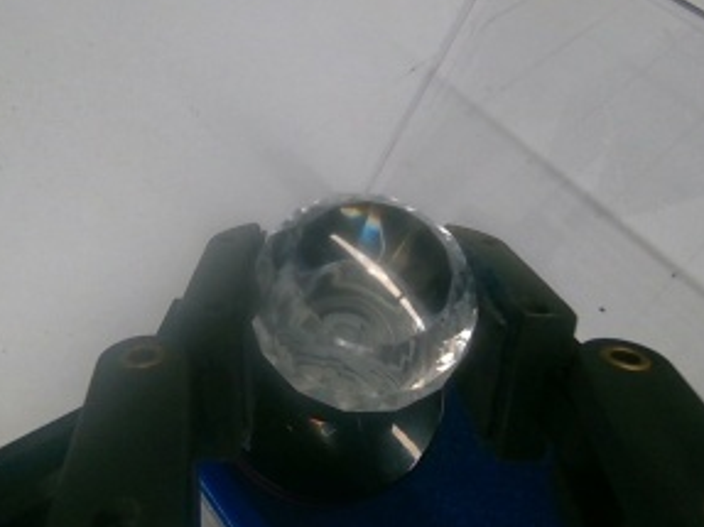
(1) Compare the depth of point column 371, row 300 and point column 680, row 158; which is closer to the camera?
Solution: Point column 371, row 300.
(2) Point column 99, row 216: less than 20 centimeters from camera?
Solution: Yes.
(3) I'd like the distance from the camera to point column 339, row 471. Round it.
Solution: Approx. 10 centimeters.
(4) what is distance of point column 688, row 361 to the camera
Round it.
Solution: Approx. 17 centimeters.
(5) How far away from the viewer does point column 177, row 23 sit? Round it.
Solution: Approx. 22 centimeters.
